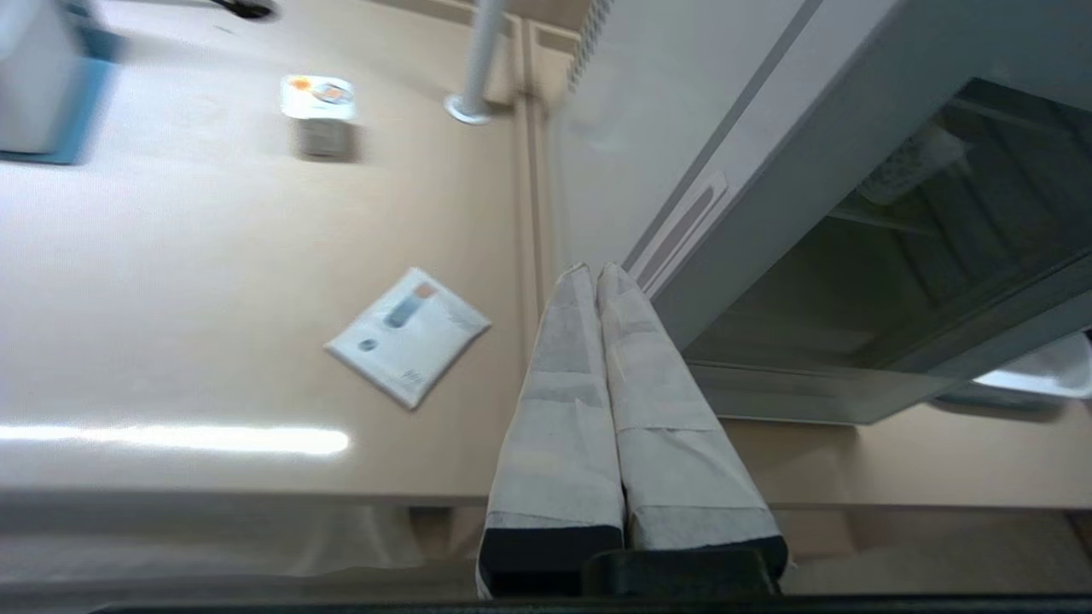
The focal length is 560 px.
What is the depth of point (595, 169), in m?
0.54
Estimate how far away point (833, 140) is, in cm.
27.2
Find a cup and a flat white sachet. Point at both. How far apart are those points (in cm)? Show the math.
Cup: pixel (317, 115), depth ~ 59.3 cm
Flat white sachet: pixel (407, 334), depth ~ 54.5 cm
Offset across the image ~ 25.8 cm
Depth offset = 59.3 - 54.5 = 4.8 cm
Distance = sqrt(offset across the image**2 + depth offset**2) = sqrt(25.8**2 + 4.8**2) = 26.2 cm
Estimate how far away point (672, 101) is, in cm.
39.2
